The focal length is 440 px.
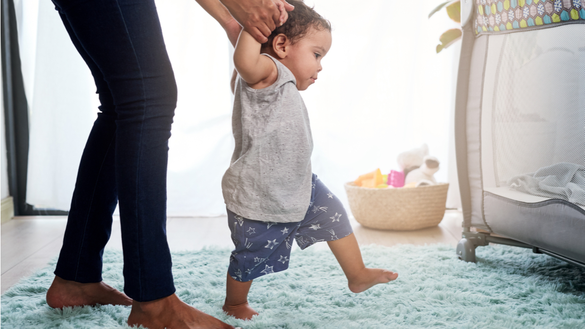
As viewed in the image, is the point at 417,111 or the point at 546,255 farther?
the point at 417,111

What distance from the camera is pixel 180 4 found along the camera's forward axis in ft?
6.86

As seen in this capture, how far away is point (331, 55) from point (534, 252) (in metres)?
1.25

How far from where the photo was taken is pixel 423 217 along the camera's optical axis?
1788mm

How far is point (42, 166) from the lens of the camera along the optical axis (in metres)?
2.08

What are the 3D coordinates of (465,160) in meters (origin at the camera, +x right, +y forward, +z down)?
(0.53, 1.33, -0.01)

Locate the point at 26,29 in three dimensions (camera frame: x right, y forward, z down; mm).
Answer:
(-1232, 2029, -625)

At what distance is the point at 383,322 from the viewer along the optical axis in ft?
2.90

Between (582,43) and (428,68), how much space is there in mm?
1137

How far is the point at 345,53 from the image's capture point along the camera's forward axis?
2.10 m

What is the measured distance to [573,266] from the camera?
47.9 inches

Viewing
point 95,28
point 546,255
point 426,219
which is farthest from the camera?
point 426,219

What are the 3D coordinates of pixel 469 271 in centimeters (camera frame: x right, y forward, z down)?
(49, 121, 29)

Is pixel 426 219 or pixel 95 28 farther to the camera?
pixel 426 219

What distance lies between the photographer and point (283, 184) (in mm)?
883

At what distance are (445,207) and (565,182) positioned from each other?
37.8 inches

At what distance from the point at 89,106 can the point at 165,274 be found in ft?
5.07

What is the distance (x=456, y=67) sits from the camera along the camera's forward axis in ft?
6.72

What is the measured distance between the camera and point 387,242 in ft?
5.35

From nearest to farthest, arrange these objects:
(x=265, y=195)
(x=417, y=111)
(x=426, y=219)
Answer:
(x=265, y=195) < (x=426, y=219) < (x=417, y=111)

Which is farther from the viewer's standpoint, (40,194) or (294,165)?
(40,194)

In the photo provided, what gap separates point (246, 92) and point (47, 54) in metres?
1.60

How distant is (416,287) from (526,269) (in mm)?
370
